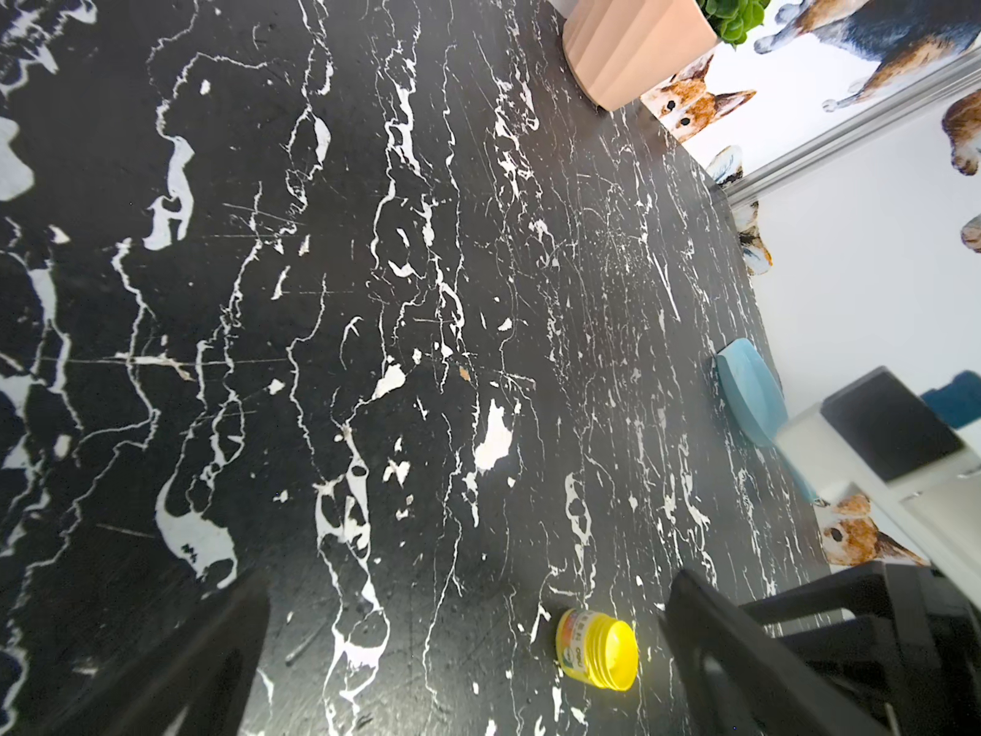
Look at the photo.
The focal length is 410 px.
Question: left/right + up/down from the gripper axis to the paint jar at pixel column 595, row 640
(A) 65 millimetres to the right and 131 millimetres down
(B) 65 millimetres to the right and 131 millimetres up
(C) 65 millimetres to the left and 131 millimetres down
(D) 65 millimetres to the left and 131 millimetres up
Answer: A

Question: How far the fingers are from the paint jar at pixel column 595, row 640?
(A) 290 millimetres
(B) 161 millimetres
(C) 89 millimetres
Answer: B

